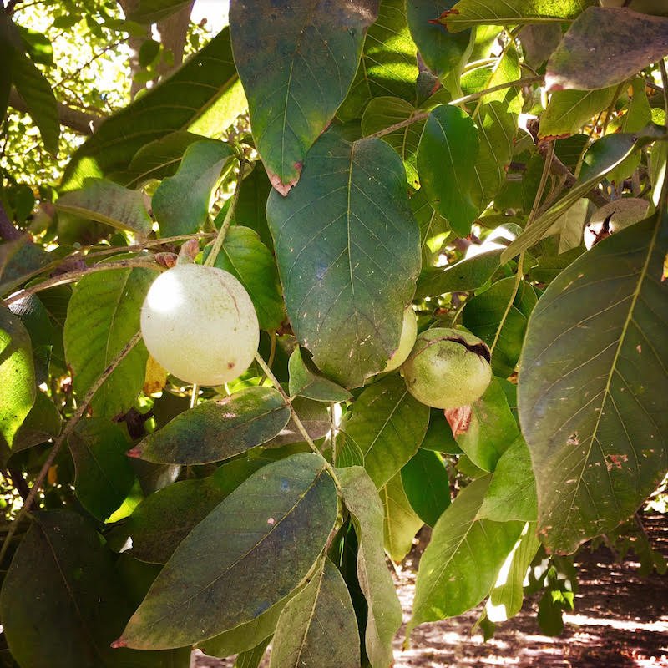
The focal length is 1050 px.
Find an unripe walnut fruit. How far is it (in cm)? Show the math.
Location: (199, 324)
Endpoints: (160, 275), (240, 374)
Size in pixels = √((240 − 160)² + (374 − 275)²) = 127 px
Physical size ≈ 5.1 cm
Depth = focal length × physical size ÷ size in pixels = 1050 × 5.1 ÷ 127 = 42.2 cm
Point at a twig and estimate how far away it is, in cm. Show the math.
Location: (521, 255)
Endpoints: (493, 352), (553, 144)
Size in pixels = √((553 − 493)² + (352 − 144)²) = 216 px
Physical size ≈ 11.4 cm
Depth = focal length × physical size ÷ size in pixels = 1050 × 11.4 ÷ 216 = 55.4 cm
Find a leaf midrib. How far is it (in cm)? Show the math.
Location: (612, 367)
Endpoints: (562, 530), (660, 220)
Size in pixels = √((660 − 562)² + (530 − 220)²) = 325 px
Physical size ≈ 14.0 cm
Depth = focal length × physical size ÷ size in pixels = 1050 × 14.0 ÷ 325 = 45.2 cm
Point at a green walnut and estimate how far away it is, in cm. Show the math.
Location: (447, 368)
Endpoints: (402, 373), (488, 363)
Size in pixels = √((488 − 402)² + (373 − 363)²) = 87 px
Physical size ≈ 4.5 cm
Depth = focal length × physical size ÷ size in pixels = 1050 × 4.5 ÷ 87 = 54.3 cm
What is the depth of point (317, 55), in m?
0.46
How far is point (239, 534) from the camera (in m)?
0.44
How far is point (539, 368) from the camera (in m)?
0.44
